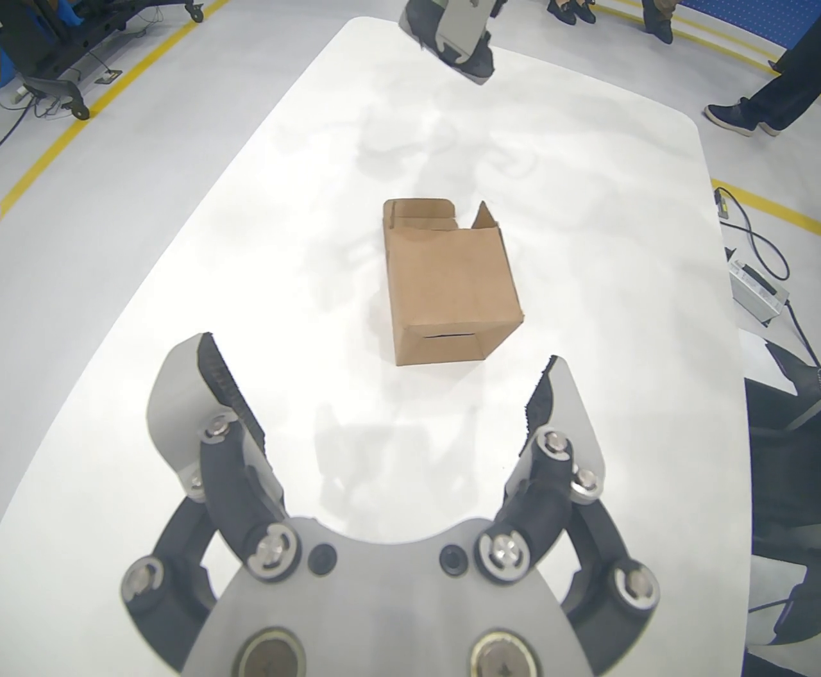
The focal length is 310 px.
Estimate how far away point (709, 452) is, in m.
0.253
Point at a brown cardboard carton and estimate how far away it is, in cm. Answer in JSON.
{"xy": [454, 302], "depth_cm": 20.1}
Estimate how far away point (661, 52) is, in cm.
165.5
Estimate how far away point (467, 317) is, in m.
0.198
